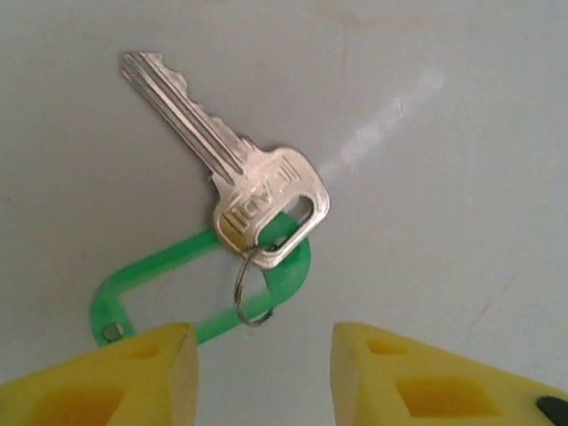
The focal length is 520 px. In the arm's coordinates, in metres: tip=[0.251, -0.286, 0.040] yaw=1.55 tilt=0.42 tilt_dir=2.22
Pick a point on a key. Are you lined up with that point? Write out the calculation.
Key: pixel (257, 182)
Where the gripper would land: (232, 296)
Error right in the picture ~ 0.005 m
Error up in the picture ~ 0.026 m
Picture right, in the arm's axes = (cos(yaw), sin(yaw)) = (cos(1.55), sin(1.55)) = (0.021, 1.000)
Picture up, in the arm's axes = (-sin(yaw), cos(yaw)) = (-1.000, 0.021)
Move = error right * picture right + error up * picture up = 0.005 * (0.021, 1.000) + 0.026 * (-1.000, 0.021) = (-0.026, 0.006) m
Goal = tip + move = (0.251, -0.286) + (-0.026, 0.006) = (0.225, -0.280) m
Distance to move = sqrt((-0.026)**2 + 0.006**2) = 0.027 m
Lined up (within 0.02 m)? 0.027 >= 0.02, so no
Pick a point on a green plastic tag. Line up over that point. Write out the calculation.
Green plastic tag: pixel (113, 326)
Where the gripper would land: (232, 296)
Error right in the picture ~ -0.026 m
Error up in the picture ~ -0.003 m
Picture right, in the arm's axes = (cos(yaw), sin(yaw)) = (cos(1.55), sin(1.55)) = (0.021, 1.000)
Picture up, in the arm's axes = (-sin(yaw), cos(yaw)) = (-1.000, 0.021)
Move = error right * picture right + error up * picture up = -0.026 * (0.021, 1.000) + (-0.003) * (-1.000, 0.021) = (0.002, -0.026) m
Goal = tip + move = (0.251, -0.286) + (0.002, -0.026) = (0.253, -0.312) m
Distance to move = sqrt(0.002**2 + (-0.026)**2) = 0.026 m
Already lined up (within 0.02 m)? 0.026 >= 0.02, so no
